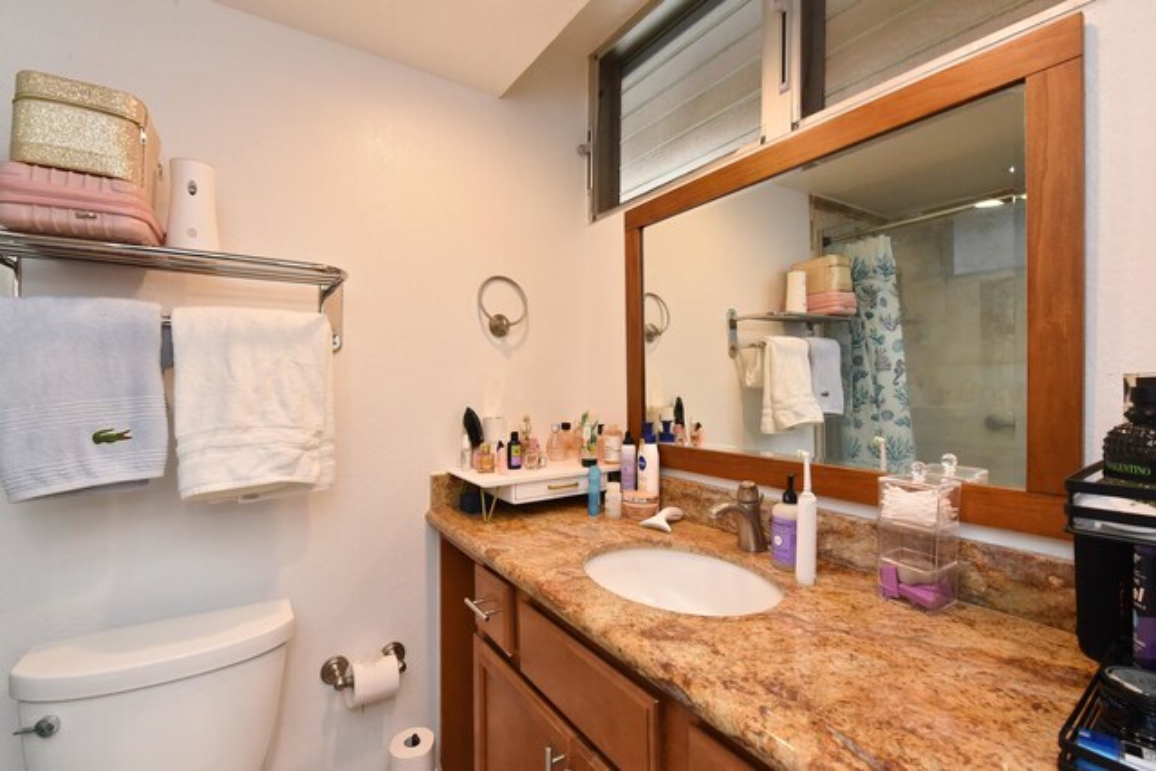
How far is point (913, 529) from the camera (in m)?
0.82
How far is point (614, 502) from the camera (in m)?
1.36
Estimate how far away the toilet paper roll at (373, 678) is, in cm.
130.5
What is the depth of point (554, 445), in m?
1.63
